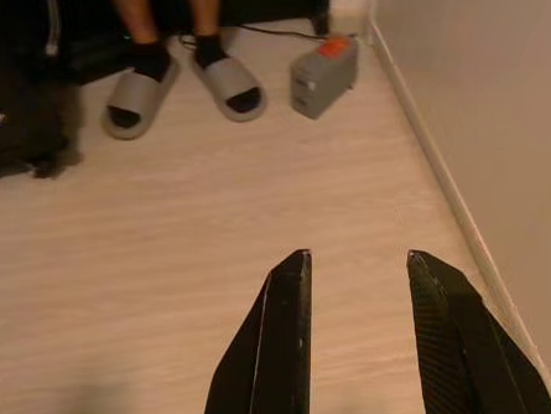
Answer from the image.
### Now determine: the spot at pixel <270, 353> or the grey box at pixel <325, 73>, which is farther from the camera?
Farther: the grey box at pixel <325, 73>

